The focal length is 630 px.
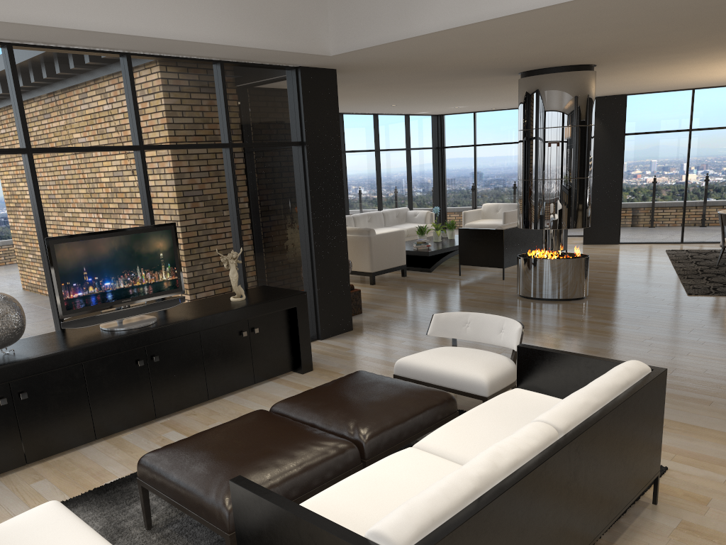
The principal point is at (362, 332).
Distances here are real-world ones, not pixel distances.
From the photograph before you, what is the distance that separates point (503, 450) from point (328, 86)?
16.6ft

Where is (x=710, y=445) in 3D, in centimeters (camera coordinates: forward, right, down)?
(388, 215, 70)

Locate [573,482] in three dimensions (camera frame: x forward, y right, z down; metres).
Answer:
(2.44, 0.82, 0.58)

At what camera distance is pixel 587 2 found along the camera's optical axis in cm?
410

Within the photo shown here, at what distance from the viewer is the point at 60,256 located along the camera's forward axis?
4279 millimetres

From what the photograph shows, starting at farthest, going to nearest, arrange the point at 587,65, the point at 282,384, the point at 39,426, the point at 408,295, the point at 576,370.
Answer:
the point at 408,295 > the point at 587,65 > the point at 282,384 > the point at 39,426 > the point at 576,370

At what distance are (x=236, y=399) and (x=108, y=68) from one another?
108 inches

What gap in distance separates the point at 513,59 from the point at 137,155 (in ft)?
12.7

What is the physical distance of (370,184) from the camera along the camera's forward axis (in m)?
12.7

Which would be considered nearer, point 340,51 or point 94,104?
point 94,104

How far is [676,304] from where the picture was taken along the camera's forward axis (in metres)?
7.35

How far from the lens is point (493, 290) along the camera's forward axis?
866cm

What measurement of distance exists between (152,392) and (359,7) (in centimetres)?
355

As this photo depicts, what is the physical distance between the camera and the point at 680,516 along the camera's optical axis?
3156 millimetres

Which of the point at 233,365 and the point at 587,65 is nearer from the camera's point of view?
the point at 233,365

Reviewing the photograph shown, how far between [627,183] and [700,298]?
5035mm

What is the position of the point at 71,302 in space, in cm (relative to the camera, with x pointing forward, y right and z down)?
(438, -204, -21)

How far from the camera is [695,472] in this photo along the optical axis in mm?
3575

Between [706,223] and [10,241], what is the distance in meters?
11.4

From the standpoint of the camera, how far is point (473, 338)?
4711 mm

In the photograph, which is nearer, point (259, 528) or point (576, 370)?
point (259, 528)

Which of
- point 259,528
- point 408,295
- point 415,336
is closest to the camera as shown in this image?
point 259,528

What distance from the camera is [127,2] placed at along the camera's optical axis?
4208mm
